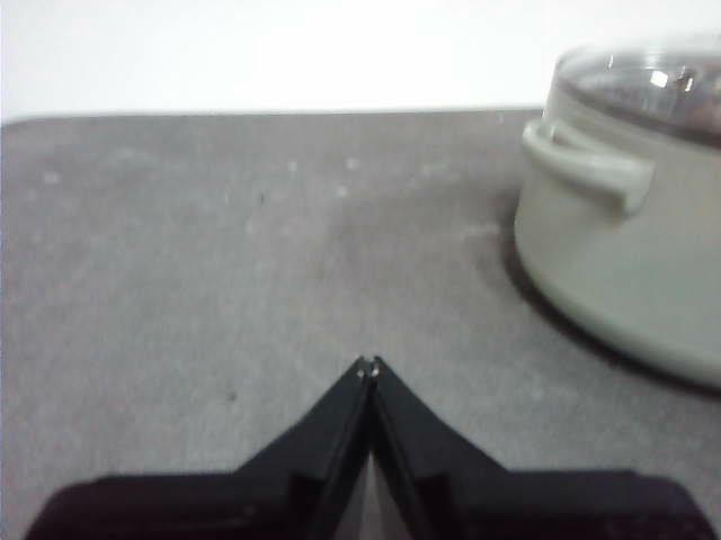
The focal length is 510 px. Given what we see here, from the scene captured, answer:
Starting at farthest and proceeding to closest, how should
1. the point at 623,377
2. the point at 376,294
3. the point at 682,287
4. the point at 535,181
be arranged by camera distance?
1. the point at 376,294
2. the point at 535,181
3. the point at 623,377
4. the point at 682,287

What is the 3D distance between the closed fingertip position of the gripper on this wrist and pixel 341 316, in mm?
206

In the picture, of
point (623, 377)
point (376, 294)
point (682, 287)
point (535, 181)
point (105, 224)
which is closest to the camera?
point (682, 287)

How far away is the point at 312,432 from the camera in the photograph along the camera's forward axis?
3.57 inches

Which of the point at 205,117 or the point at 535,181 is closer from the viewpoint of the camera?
the point at 535,181

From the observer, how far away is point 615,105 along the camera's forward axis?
254mm

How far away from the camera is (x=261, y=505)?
0.053 metres

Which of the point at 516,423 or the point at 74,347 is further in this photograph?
the point at 74,347

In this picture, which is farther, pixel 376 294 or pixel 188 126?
pixel 188 126

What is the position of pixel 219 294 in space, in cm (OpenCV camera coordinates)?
(-10.4, 1.6, 35.7)

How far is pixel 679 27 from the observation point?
0.728 metres

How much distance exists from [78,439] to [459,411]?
0.193 m

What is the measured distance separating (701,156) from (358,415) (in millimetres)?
205

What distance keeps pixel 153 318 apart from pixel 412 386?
17.3cm

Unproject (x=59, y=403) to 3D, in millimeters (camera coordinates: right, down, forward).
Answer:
(-164, 71, 273)

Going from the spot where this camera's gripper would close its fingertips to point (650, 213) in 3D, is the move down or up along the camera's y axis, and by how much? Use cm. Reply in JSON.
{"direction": "up", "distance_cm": 5.4}

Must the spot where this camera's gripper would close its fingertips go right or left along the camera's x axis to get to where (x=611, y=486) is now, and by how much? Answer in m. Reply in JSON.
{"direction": "right", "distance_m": 0.026}

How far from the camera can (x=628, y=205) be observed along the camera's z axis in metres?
0.249

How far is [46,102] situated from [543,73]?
26.76 inches

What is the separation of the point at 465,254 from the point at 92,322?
269mm

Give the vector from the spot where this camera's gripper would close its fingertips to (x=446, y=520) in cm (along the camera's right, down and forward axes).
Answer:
(0.9, 0.0, -7.7)

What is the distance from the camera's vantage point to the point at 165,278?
1.219 feet

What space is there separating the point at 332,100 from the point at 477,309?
47.6cm

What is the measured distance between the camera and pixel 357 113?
716 millimetres

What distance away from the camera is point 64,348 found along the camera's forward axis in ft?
1.012

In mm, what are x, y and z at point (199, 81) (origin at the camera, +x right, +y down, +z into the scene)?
(-225, -252, 684)

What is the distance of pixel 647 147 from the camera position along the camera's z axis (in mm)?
239
